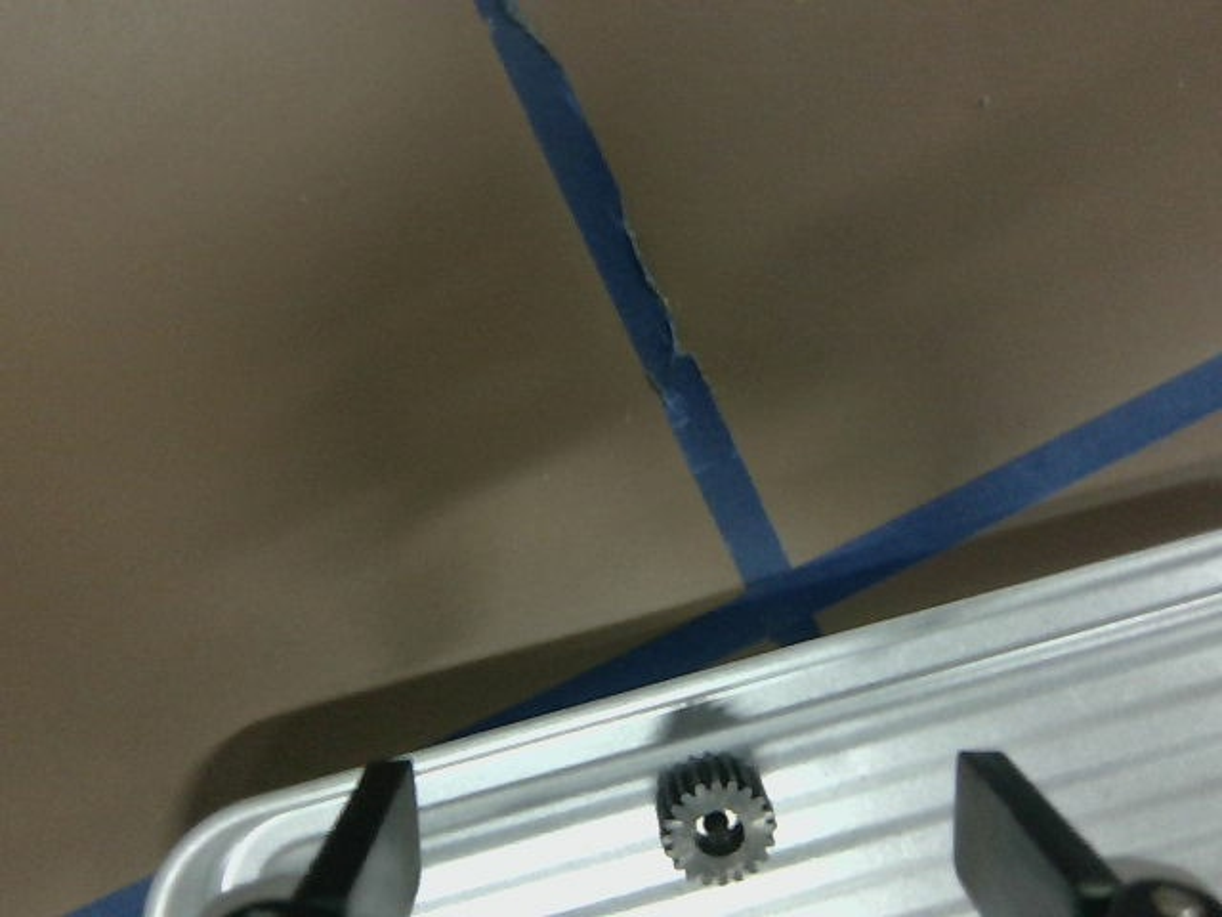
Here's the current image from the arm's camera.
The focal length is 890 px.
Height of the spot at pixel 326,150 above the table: 0.0 centimeters
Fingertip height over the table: 1.7 centimeters
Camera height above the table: 17.3 centimeters
